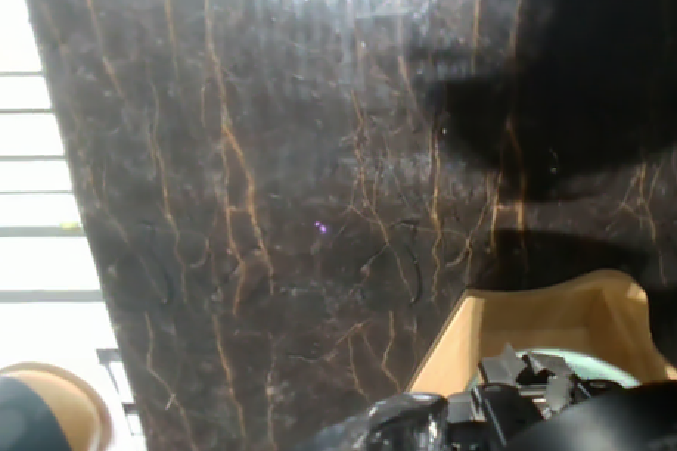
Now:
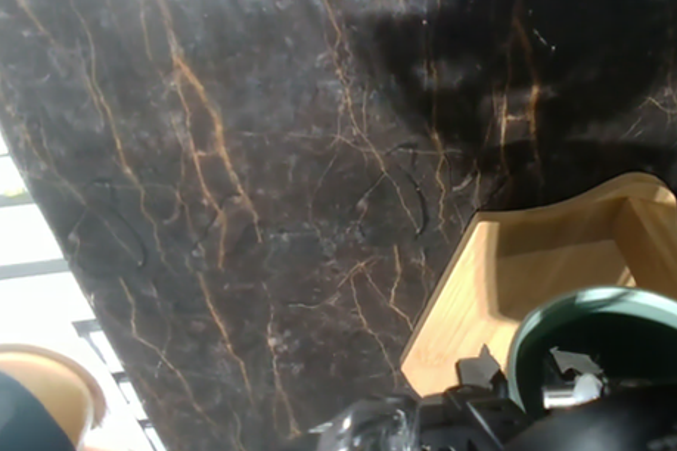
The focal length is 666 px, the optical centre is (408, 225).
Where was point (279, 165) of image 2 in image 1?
[297, 226]
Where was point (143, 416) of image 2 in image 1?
[144, 450]
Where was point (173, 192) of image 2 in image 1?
[203, 240]
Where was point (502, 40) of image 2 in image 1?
[497, 141]
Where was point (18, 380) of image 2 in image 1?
[41, 397]
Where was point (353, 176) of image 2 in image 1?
[359, 243]
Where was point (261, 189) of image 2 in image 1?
[279, 245]
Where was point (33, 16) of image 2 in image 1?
[115, 81]
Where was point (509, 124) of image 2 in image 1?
[499, 213]
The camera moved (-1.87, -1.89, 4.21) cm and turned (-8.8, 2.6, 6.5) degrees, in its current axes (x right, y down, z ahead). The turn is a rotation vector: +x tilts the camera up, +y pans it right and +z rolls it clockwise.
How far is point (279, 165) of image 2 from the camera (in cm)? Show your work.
Same point in image 1: (297, 226)
Lens distortion: small
Corrected for the turn = (297, 226) rotated by (8.8, -2.6, -6.5) degrees = (259, 137)
Parallax in y = 137 - 165 = -28 px
Pixels from centre = 137 - 225 = -88 px
Depth = (focal length · move down - pixels from centre · move ahead) / parallax = (666 · (-1.89) - (-88) · 4.21) / (-28) = (-1258.74 - (-370.48)) / (-28) = -888.26 / (-28) = 31.7 cm
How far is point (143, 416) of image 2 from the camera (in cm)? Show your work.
Same point in image 1: (144, 450)
Lens distortion: small
Corrected for the turn = (144, 450) rotated by (8.8, -2.6, -6.5) degrees = (141, 373)
Parallax in y = 373 - 416 = -43 px
Pixels from centre = 373 - 225 = 148 px
Depth = (focal length · move down - pixels from centre · move ahead) / parallax = (666 · (-1.89) - 148 · 4.21) / (-43) = (-1258.74 - 623.08) / (-43) = -1881.82 / (-43) = 43.8 cm
